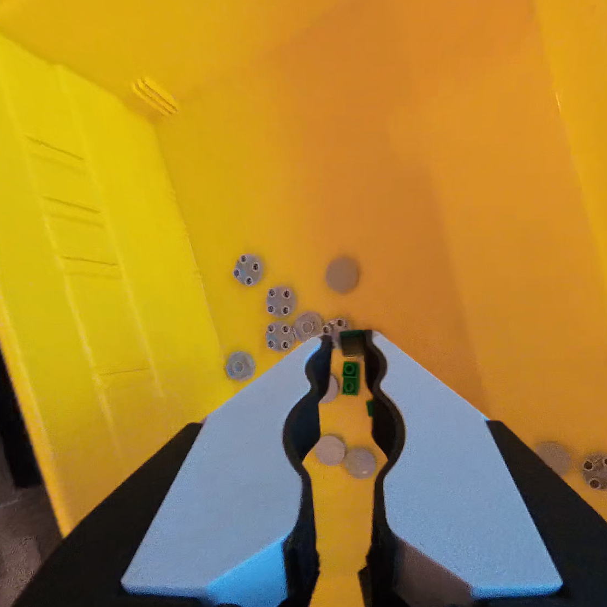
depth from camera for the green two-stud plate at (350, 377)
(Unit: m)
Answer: 0.19 metres
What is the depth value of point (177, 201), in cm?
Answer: 25 centimetres
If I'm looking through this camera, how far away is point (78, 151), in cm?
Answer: 21 centimetres
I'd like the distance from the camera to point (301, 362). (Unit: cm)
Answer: 12 centimetres
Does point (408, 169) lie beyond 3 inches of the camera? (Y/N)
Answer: Y
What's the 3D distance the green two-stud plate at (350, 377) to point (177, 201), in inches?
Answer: 5 inches
